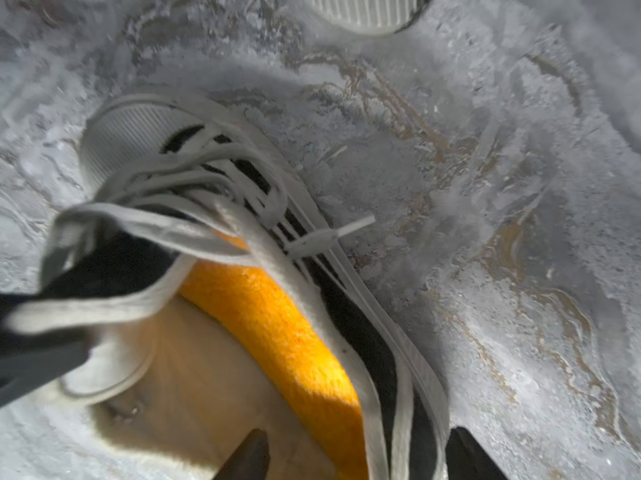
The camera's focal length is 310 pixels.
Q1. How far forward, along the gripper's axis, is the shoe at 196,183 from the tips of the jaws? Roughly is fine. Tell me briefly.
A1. Approx. 2 inches.

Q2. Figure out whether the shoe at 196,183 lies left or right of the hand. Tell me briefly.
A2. Left, no doubt.

